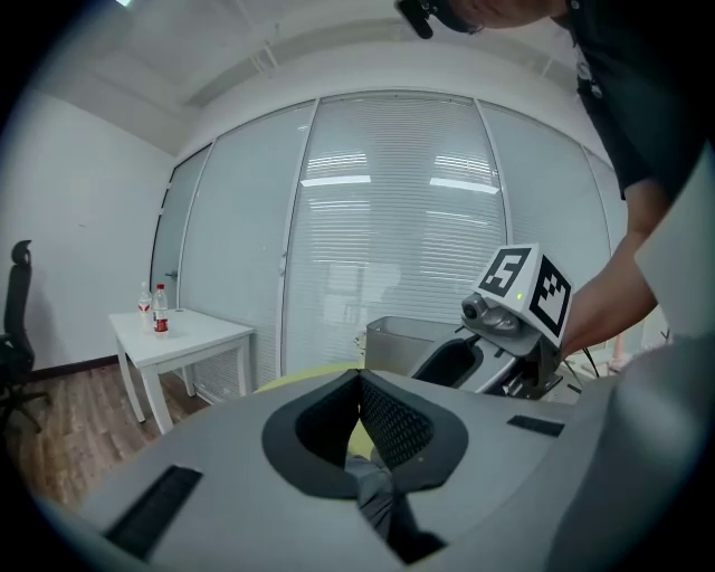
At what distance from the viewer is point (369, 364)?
38.1cm

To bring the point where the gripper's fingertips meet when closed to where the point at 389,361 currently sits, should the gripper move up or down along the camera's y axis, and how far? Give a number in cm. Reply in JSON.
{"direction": "down", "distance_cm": 11.2}

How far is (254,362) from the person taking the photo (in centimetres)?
86.2

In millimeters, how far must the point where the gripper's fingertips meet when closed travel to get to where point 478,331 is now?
131

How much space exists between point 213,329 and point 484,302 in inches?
41.94

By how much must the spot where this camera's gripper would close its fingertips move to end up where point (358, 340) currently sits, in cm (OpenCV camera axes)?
(-0.5, 18.5, 63.5)

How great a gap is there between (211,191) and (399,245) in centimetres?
145.1

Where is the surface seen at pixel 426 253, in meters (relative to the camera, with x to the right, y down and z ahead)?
(0.312, -0.157, 0.727)

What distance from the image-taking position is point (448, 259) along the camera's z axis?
2.328 feet

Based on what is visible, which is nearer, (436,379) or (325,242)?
(436,379)

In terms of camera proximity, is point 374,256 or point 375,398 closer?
point 375,398

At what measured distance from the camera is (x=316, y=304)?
2.649 ft

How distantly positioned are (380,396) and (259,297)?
3.114 ft

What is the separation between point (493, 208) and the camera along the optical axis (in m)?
0.664

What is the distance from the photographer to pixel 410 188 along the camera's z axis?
0.737 metres

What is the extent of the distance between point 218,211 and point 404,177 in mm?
1236

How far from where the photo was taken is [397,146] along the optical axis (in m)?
0.748

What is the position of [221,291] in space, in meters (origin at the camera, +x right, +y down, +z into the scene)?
(-0.863, 0.021, 0.909)

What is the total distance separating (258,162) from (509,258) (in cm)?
138.1

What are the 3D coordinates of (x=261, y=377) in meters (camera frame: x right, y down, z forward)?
(-0.563, 0.529, 0.854)

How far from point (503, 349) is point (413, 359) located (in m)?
0.236

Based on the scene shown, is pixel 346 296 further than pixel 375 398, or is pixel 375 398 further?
pixel 346 296

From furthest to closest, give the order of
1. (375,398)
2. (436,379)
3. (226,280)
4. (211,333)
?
(226,280) → (211,333) → (436,379) → (375,398)

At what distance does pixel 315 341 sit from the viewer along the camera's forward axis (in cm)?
80.7

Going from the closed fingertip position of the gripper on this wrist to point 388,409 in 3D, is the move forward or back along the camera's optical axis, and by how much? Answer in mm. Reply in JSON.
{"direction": "back", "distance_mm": 38}

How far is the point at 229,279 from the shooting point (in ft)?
2.944

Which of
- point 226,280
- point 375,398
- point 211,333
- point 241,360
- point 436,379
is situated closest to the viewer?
point 375,398
